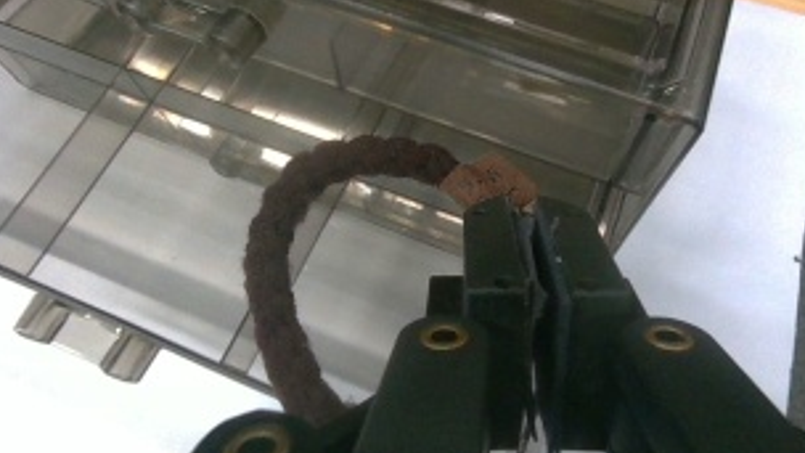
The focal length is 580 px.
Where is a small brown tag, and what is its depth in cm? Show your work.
Position in the image: (483, 181)
Opposite edges: (446, 178), (531, 182)
Apparent span = sqrt((531 - 446)^2 + (182 - 178)^2) = 85 px
Physical span ≈ 1.4 cm
Depth = focal length * physical span / apparent span = 580 * 1.4 / 85 = 9.6 cm
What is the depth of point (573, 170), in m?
0.140
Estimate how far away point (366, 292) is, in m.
0.199
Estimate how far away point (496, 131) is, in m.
0.139
